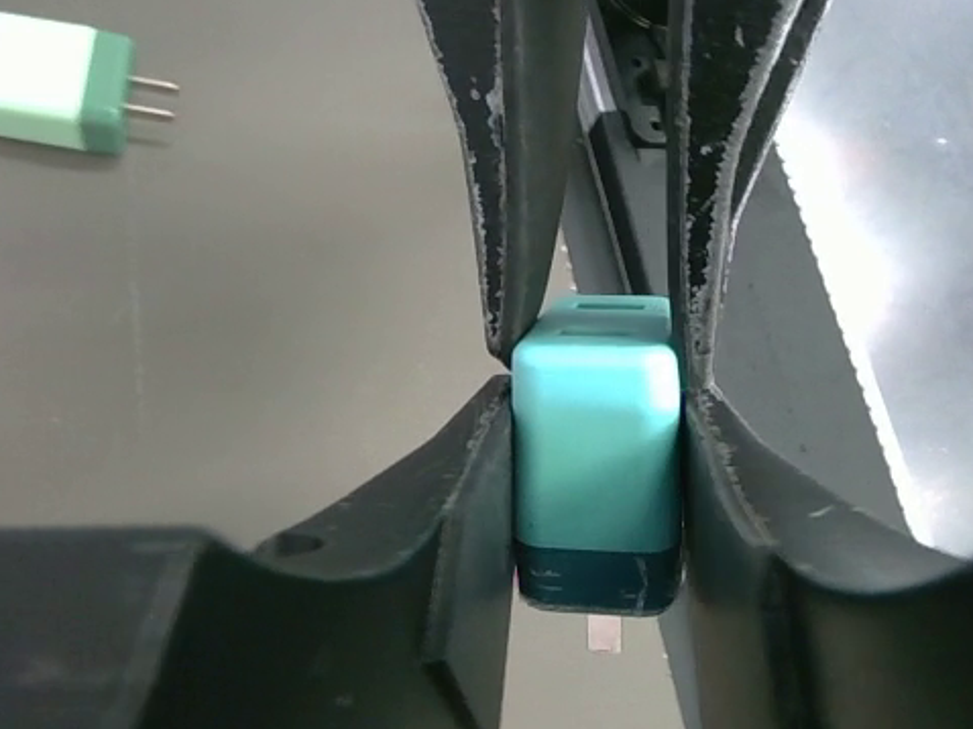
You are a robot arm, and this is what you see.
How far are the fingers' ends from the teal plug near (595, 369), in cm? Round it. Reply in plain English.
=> The separation between the fingertips and the teal plug near (595, 369) measures 3 cm.
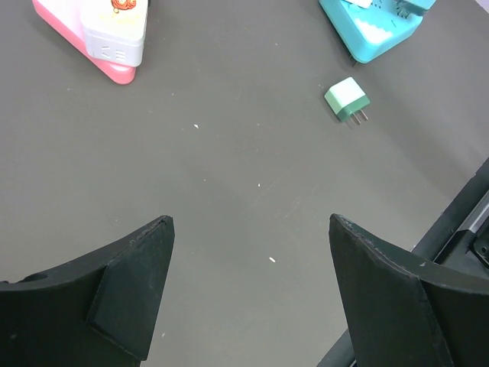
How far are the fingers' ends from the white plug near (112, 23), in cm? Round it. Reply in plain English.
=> The separation between the fingertips and the white plug near (112, 23) measures 26 cm.
